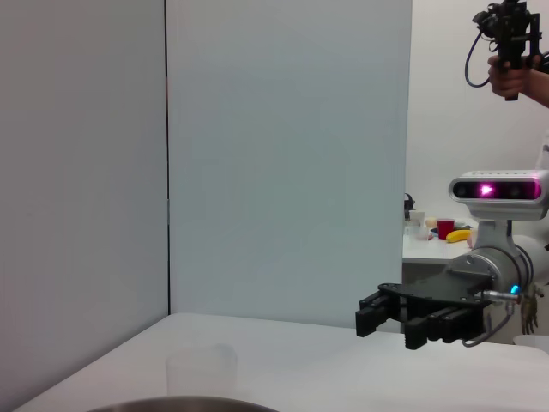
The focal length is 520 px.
<question>Between point (219, 260) and point (410, 28), what's closest to the camera? Use a full sentence.</question>
<answer>Point (219, 260) and point (410, 28) differ in depth, and the closer of them is point (410, 28).</answer>
<question>From this vantage point, how far off is point (30, 45)? Use a full sentence.</question>
<answer>In camera coordinates, point (30, 45) has a depth of 58.0 centimetres.</answer>
<question>Depth of point (372, 235) from the viewer? Use a full sentence.</question>
<answer>Point (372, 235) sits 83.0 centimetres from the camera.</answer>
<question>how far between point (430, 218) and point (410, 28)
Use a full sentence.</question>
<answer>The real-world distance between point (430, 218) and point (410, 28) is approximately 174.1 centimetres.</answer>
<question>Has point (132, 88) got more than 60 centimetres of space between it and the camera? (yes/no)</question>
<answer>Yes.</answer>
<question>Can you tell me whether point (430, 218) or point (254, 348) is closer to the camera? Use a full sentence.</question>
<answer>Of point (430, 218) and point (254, 348), the shallower in depth is point (254, 348).</answer>
